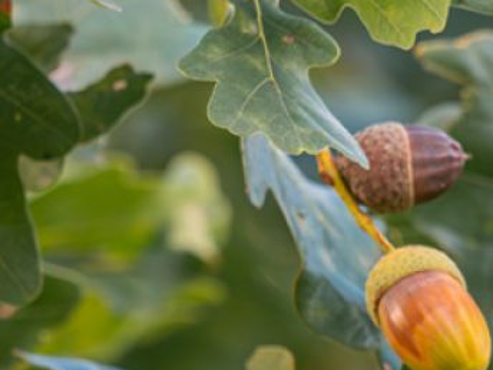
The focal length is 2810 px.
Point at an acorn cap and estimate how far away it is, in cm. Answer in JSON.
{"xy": [404, 268], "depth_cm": 41.7}
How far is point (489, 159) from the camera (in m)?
0.513
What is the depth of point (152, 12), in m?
0.577
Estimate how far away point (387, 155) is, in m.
0.439
